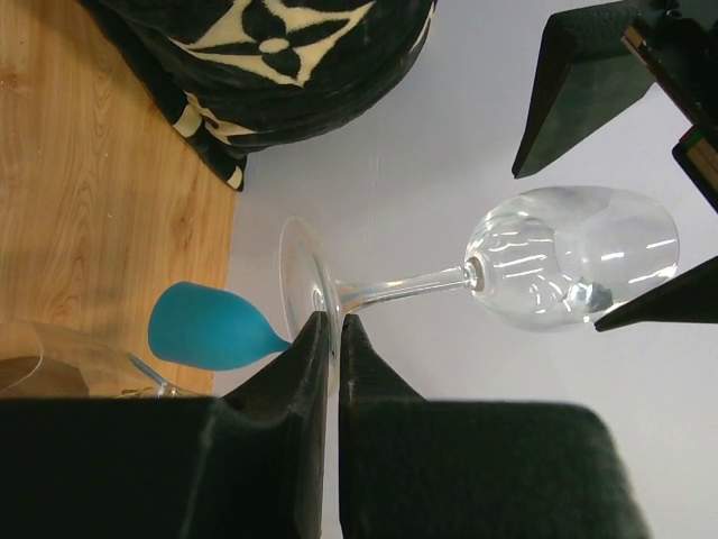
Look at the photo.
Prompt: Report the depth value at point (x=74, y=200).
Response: That's 42.4 centimetres.

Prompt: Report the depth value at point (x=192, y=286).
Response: That's 42.6 centimetres.

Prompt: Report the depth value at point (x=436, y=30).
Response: That's 68.2 centimetres.

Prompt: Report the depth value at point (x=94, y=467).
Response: That's 3.0 centimetres.

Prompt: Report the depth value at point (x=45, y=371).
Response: That's 41.4 centimetres.

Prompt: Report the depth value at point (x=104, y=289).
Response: That's 48.4 centimetres.

